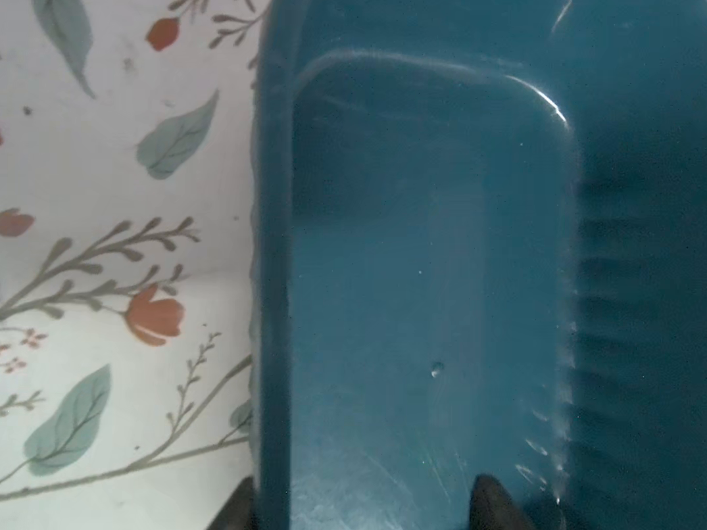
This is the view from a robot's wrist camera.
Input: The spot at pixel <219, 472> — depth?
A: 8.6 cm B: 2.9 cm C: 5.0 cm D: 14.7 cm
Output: D
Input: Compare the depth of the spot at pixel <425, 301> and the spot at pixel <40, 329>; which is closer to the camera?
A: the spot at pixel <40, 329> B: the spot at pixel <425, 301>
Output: A
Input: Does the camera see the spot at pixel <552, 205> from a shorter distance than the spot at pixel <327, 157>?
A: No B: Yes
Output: A
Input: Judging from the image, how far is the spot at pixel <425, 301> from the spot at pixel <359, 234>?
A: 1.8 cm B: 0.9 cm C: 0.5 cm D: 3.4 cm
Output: D
